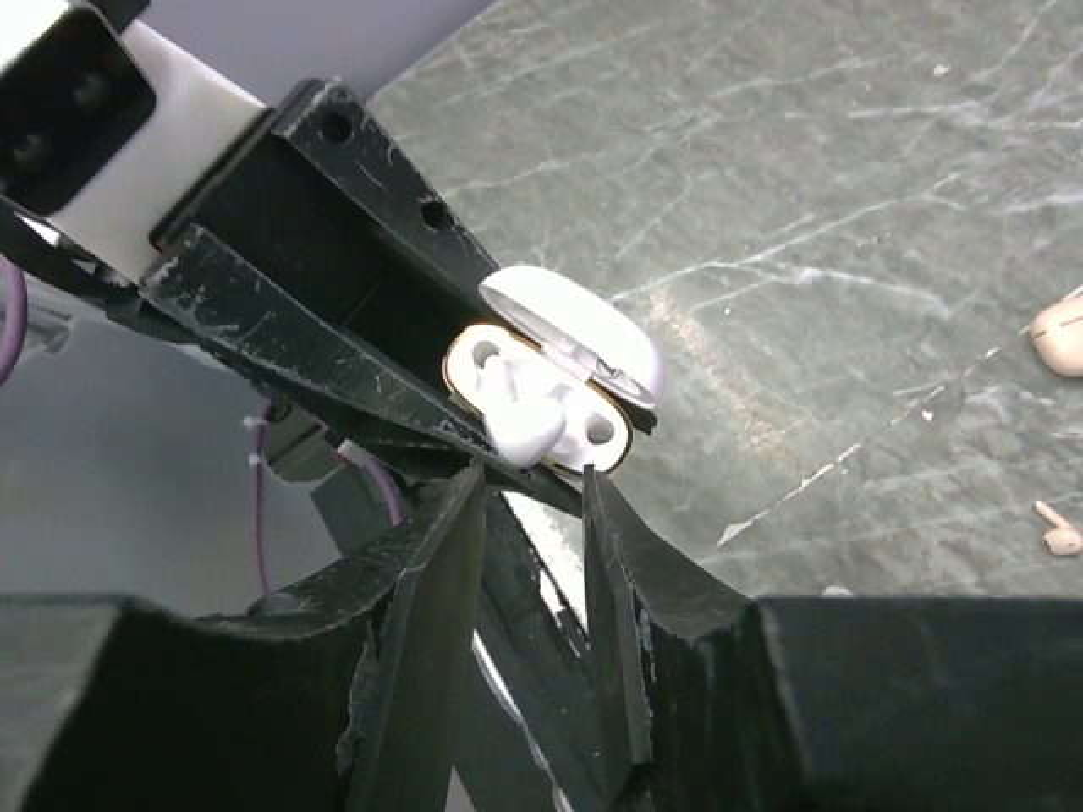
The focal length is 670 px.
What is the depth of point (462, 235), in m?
0.182
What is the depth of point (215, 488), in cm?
53.7
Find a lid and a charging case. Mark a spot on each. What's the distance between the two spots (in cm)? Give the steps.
Lid: pixel (569, 320), depth ~ 15.8 cm
Charging case: pixel (577, 354), depth ~ 16.6 cm
Offset in the image plane ~ 0.8 cm
Depth offset = 16.6 - 15.8 = 0.8 cm
Total distance = sqrt(offset in the image plane**2 + depth offset**2) = sqrt(0.8**2 + 0.8**2) = 1.1 cm
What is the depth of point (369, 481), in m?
0.494
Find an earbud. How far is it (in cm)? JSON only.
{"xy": [525, 427], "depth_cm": 15.6}
